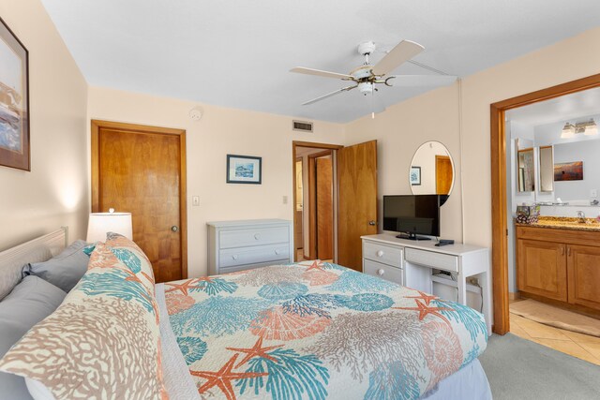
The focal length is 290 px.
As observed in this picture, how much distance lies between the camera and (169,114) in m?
3.22

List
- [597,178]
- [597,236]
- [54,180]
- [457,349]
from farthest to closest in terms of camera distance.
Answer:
[597,178]
[597,236]
[54,180]
[457,349]

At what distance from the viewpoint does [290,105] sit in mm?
3482

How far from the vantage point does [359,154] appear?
3939mm

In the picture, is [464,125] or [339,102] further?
[339,102]

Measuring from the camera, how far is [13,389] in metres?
0.56

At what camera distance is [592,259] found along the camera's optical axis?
9.23 feet

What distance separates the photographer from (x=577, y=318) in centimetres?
289

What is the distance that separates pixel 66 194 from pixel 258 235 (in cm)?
169

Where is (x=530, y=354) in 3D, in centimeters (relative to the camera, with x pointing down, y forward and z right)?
(121, 226, 180)

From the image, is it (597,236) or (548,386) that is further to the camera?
(597,236)

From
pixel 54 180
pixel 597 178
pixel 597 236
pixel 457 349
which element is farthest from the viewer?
pixel 597 178

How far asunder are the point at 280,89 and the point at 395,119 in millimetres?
1498

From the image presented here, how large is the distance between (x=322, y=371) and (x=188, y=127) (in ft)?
10.0

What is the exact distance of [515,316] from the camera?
2992 mm

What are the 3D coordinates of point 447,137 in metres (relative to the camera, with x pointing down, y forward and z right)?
(-0.65, 2.99, 1.53)

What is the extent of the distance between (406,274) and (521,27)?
2.16 m

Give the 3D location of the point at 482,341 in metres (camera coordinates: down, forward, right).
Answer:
(0.69, 1.41, 0.89)

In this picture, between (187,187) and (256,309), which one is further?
(187,187)

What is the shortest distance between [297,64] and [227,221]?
1926mm

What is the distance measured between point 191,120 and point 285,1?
2.05m

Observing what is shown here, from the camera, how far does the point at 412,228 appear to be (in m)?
3.08

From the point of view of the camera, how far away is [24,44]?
1438 millimetres
